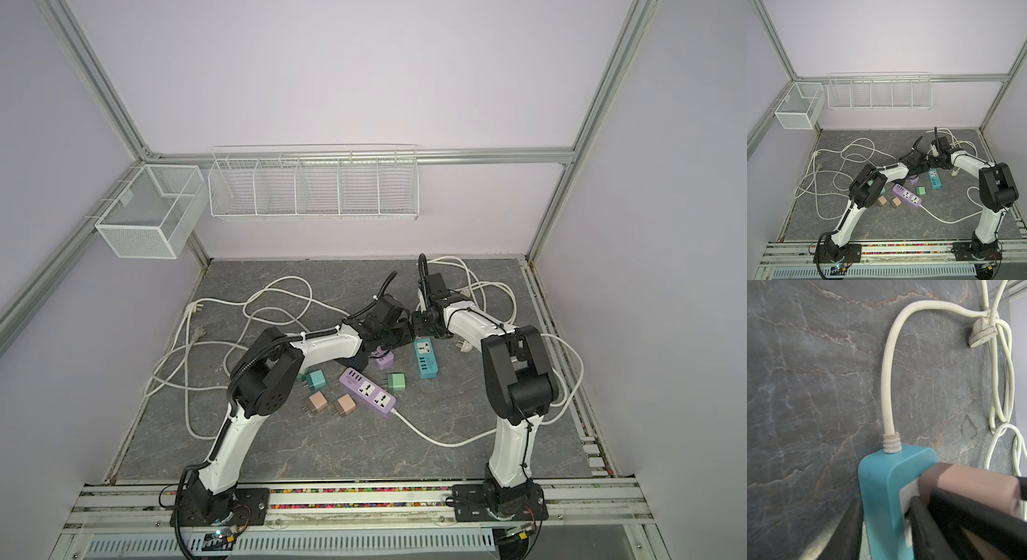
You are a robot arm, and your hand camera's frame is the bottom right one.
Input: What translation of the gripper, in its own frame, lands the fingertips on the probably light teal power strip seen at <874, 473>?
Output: Left 0.004 meters; up 0.017 meters; forward 0.009 meters
